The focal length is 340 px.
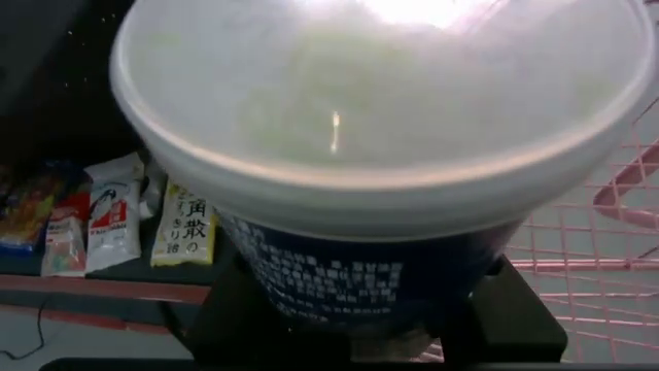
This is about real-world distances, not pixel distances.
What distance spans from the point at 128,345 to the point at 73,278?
1.974 ft

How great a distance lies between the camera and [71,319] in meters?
1.205

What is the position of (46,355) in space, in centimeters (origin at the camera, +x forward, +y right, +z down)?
(121.4, -100.7, 60.9)

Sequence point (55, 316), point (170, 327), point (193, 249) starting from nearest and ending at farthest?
1. point (193, 249)
2. point (170, 327)
3. point (55, 316)

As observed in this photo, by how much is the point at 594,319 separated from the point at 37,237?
3.942 ft

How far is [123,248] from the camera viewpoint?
60.3cm

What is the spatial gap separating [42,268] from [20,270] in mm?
78

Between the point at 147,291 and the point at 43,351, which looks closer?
the point at 147,291

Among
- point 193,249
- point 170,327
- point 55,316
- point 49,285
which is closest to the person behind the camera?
point 193,249

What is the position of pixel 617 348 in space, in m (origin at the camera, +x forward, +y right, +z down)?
(0.708, 0.614, 0.344)

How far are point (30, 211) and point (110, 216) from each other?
29.3cm

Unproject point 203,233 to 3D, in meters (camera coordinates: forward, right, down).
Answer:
(0.547, -0.200, 0.077)

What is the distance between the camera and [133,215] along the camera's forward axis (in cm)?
61.5

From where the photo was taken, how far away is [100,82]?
56.9 cm

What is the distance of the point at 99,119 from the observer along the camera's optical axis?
2.214ft

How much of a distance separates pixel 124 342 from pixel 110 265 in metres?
0.686

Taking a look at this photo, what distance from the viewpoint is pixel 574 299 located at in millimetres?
765

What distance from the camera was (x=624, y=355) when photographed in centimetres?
69.8

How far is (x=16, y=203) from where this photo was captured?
2.581ft

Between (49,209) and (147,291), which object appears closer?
(147,291)

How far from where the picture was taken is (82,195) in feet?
2.259

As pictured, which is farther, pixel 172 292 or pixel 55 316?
pixel 55 316

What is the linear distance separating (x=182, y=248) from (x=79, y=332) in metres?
1.017
